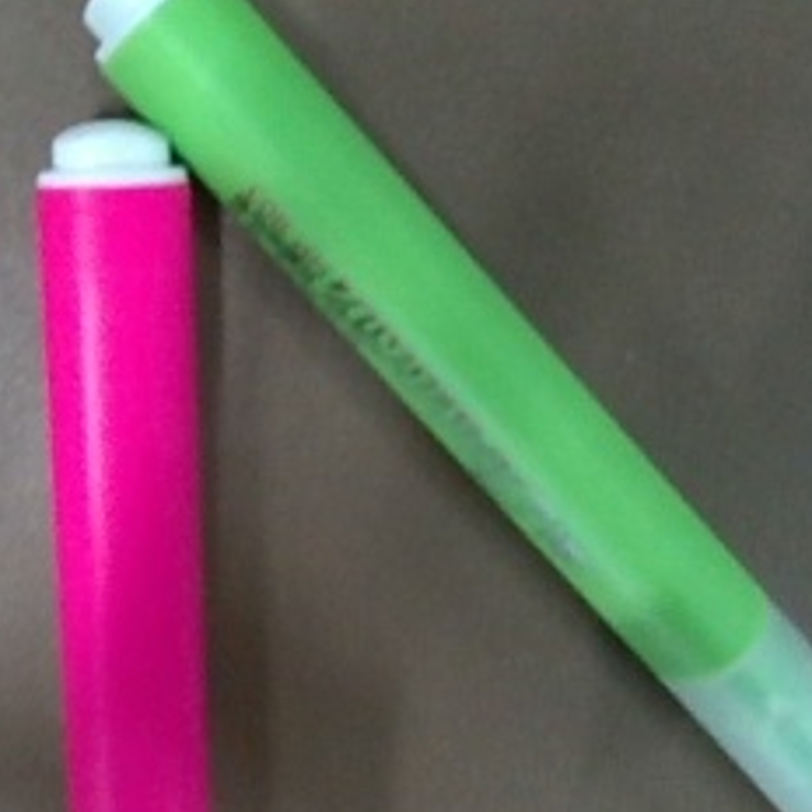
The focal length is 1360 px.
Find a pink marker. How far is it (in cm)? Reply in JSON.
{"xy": [117, 194], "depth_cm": 13.4}
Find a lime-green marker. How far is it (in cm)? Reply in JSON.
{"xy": [187, 47], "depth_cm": 13.4}
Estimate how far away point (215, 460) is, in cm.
15.0
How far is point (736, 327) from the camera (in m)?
0.150
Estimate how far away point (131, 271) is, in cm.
13.5
